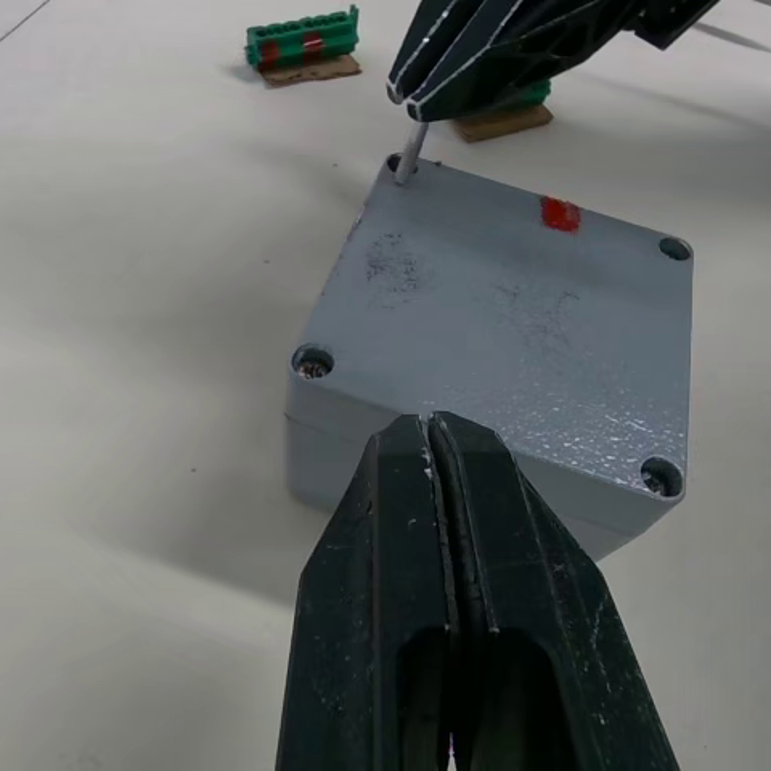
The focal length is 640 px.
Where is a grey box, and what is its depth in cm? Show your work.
Position in the image: (519, 312)
Edges: (309, 323), (688, 392)
Span in the image = √((688 - 309)² + (392 - 323)²) = 385 px
Real span ≈ 7.1 cm
Distance from the camera = focal length · real span / span in the image = 640 · 7.1 / 385 = 11.8 cm
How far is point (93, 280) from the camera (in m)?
0.173
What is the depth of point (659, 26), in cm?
13.5
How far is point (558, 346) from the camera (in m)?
0.119
